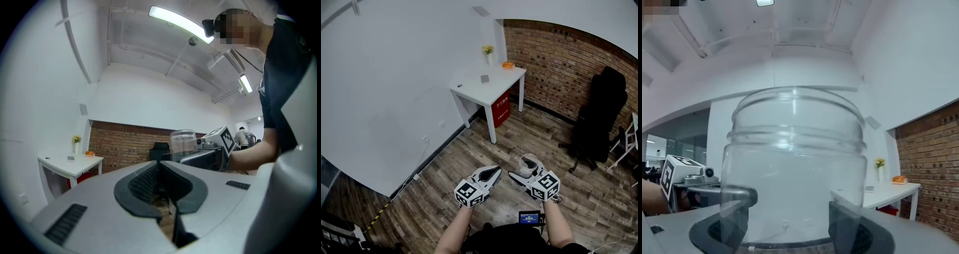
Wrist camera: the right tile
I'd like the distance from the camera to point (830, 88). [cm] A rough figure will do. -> 155 cm
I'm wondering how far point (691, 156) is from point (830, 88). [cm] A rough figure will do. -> 394 cm
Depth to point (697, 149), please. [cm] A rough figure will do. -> 229 cm
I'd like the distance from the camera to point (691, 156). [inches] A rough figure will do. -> 86 in
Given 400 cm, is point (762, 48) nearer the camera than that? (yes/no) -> yes
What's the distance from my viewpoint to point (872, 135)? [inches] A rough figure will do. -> 55 in
